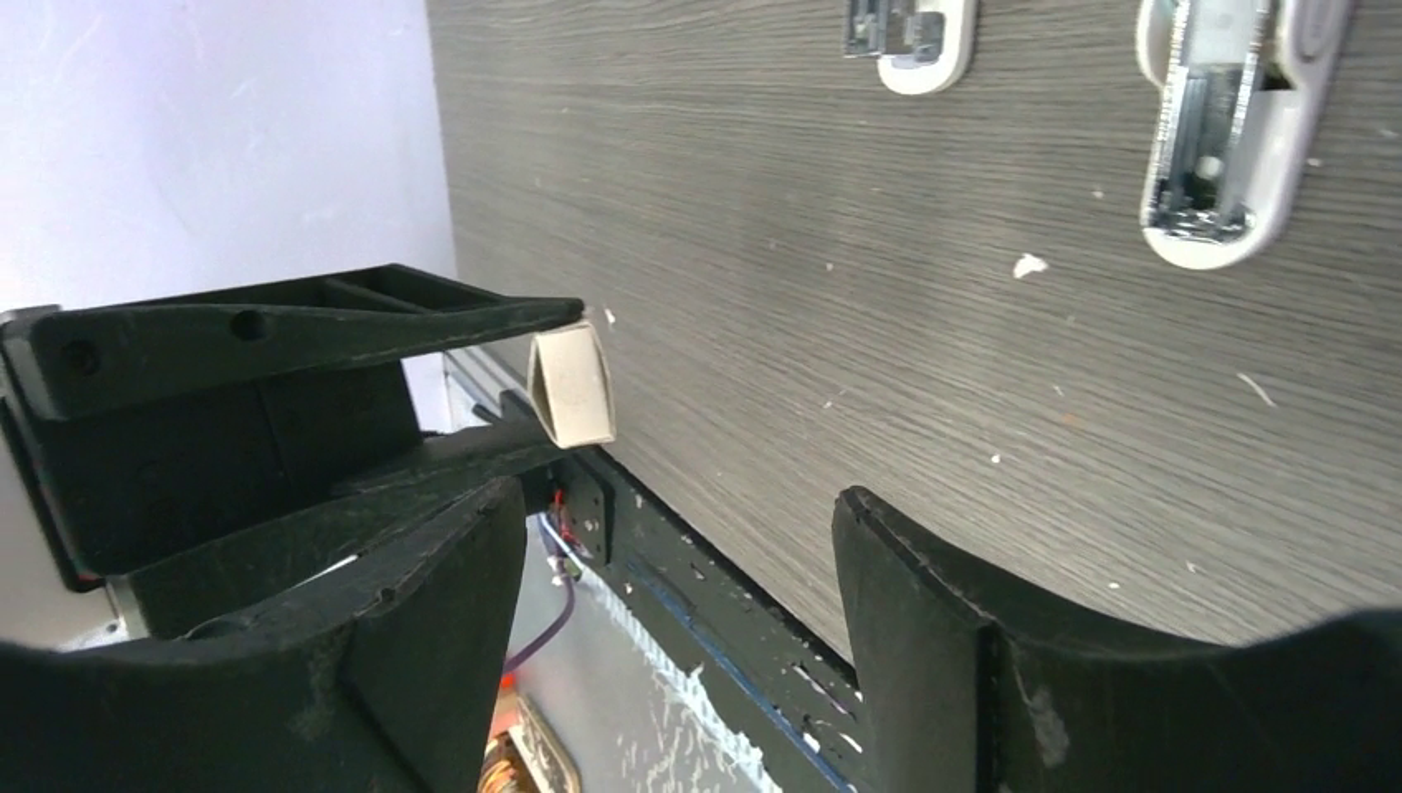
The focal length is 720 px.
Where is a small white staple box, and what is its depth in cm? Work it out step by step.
Location: (567, 380)
Edge pixels: (555, 329), (584, 446)
Apparent size = √((584 - 555)² + (446 - 329)²) = 121 px
Physical size ≈ 3.0 cm
Distance from the camera = focal length · physical size / apparent size = 720 · 3.0 / 121 = 17.9 cm
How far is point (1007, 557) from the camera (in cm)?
23.7
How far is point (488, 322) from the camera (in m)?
0.19
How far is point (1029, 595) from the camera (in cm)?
8.4
